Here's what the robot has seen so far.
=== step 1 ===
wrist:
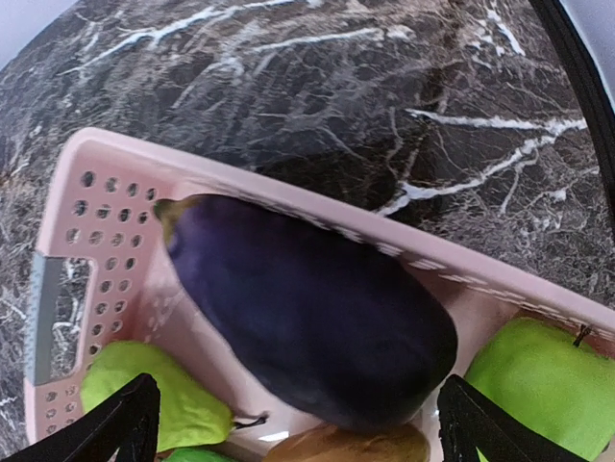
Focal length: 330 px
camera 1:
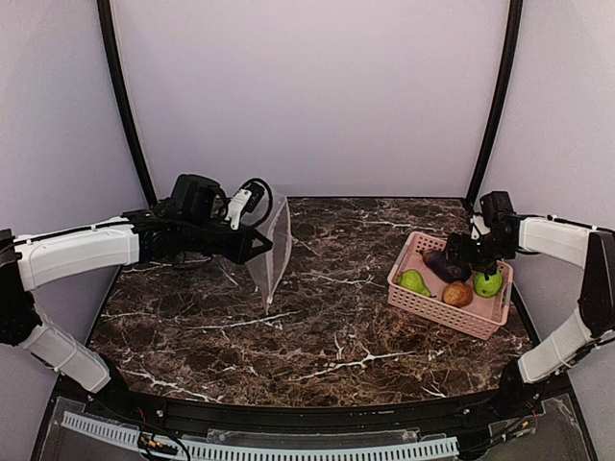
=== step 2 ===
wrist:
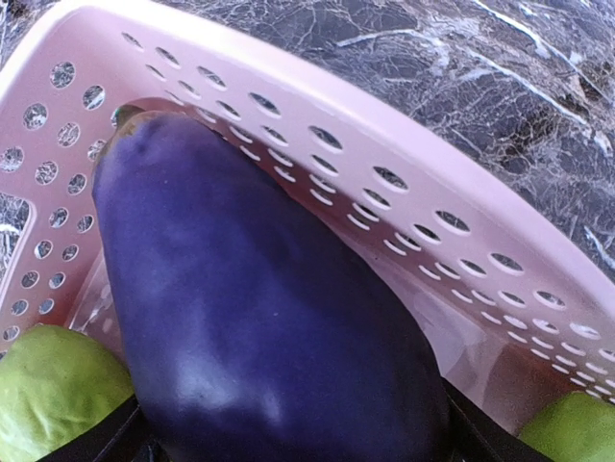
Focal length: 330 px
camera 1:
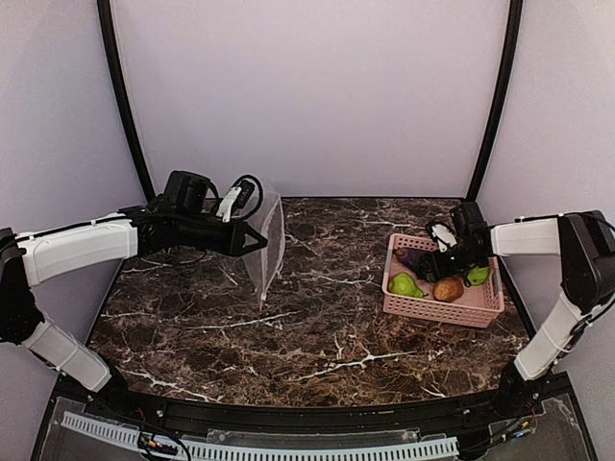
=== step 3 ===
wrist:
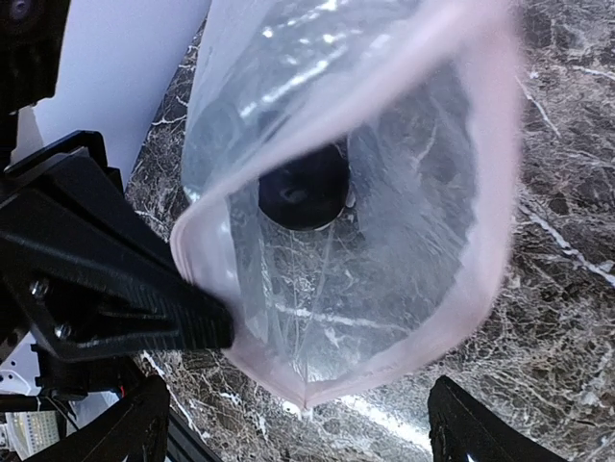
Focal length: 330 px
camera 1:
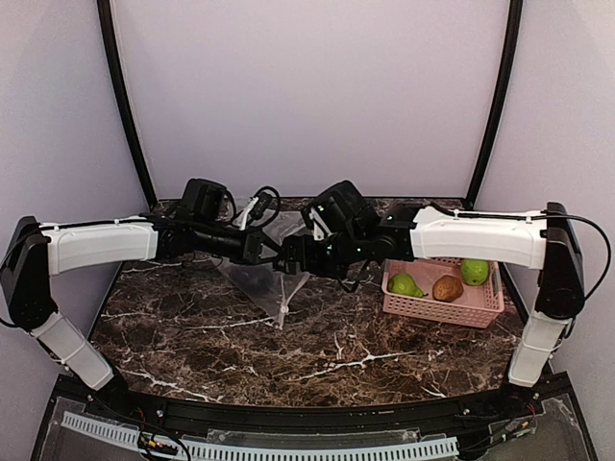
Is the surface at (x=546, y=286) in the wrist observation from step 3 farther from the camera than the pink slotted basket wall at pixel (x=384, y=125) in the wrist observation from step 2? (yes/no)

Yes

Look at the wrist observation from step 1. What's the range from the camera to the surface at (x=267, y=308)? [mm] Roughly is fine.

About 114 mm

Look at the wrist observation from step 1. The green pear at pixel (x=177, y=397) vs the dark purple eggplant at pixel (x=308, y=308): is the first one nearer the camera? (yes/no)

No

